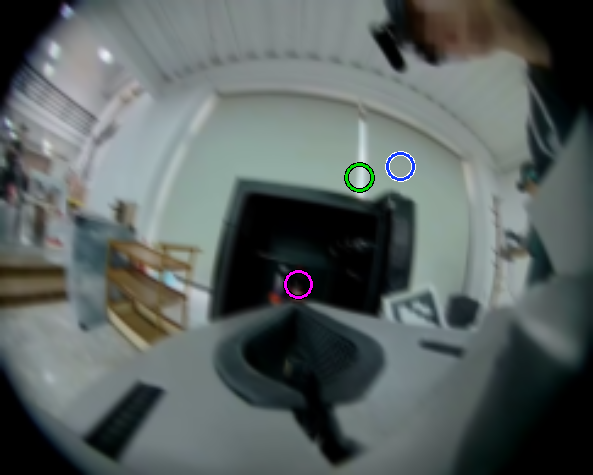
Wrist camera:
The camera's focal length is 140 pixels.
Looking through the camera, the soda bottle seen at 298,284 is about 20.8 inches away.
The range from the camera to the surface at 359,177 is 41.8 inches.
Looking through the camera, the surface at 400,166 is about 42.2 inches away.
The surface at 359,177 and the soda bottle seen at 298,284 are 39.6 inches apart.
